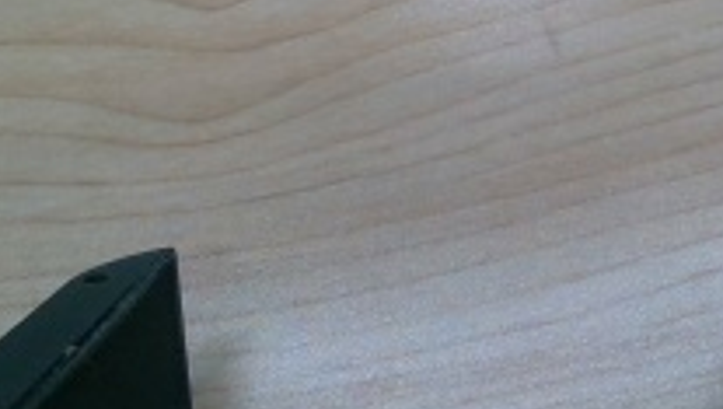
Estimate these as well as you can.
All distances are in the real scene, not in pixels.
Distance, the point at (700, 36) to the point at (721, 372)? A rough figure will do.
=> 6cm
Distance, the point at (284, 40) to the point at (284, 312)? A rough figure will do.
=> 5cm
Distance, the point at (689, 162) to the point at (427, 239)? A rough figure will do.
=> 4cm
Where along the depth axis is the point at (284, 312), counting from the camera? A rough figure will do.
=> 11cm
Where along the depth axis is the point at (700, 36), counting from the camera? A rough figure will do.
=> 13cm
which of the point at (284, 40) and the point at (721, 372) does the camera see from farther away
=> the point at (284, 40)
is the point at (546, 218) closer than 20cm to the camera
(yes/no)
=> yes
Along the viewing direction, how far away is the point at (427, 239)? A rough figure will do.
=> 11cm
